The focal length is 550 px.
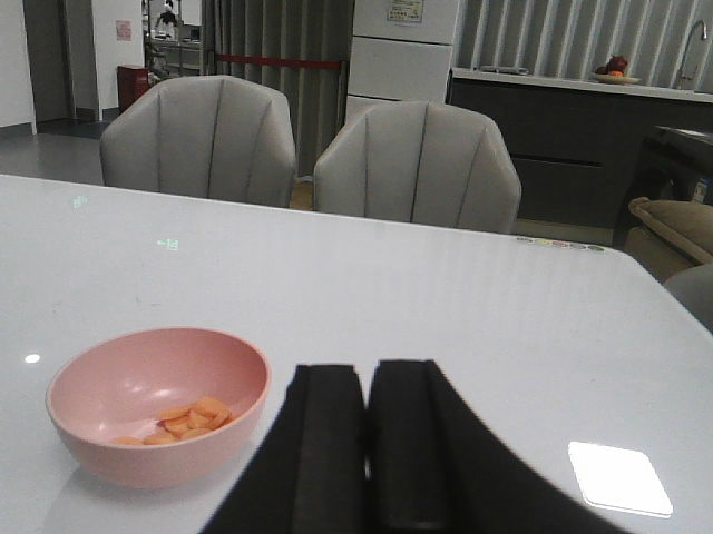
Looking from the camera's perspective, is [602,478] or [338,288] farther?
[338,288]

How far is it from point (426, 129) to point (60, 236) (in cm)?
88.4

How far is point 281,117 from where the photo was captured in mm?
1360

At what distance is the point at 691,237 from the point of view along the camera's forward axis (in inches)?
53.24

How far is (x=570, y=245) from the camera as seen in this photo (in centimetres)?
87.3

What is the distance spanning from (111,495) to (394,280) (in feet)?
1.37

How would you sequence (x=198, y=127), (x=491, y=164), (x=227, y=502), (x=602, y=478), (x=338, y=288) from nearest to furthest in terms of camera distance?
1. (x=227, y=502)
2. (x=602, y=478)
3. (x=338, y=288)
4. (x=491, y=164)
5. (x=198, y=127)

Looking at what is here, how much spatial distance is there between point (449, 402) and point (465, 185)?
1.24 meters

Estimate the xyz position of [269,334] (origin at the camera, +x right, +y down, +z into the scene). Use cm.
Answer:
(-8.3, 7.9, 53.5)

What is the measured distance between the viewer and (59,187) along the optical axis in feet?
3.04

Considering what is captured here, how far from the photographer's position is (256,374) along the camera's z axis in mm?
394

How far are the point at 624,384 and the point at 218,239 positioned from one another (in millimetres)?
525

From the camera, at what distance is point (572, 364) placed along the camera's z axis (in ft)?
1.75

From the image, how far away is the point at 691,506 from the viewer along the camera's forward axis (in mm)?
369

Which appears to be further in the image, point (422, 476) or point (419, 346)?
point (419, 346)

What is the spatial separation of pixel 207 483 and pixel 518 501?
1.054 feet

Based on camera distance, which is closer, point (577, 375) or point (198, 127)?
point (577, 375)

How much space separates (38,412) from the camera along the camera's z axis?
401 mm

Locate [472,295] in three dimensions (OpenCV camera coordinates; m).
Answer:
(0.144, 0.051, 0.665)

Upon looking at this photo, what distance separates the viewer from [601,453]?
415mm

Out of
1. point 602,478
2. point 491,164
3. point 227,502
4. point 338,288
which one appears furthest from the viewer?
point 491,164

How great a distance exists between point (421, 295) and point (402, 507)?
1.892ft

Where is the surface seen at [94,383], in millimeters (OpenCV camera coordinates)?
(-173, 87, 368)
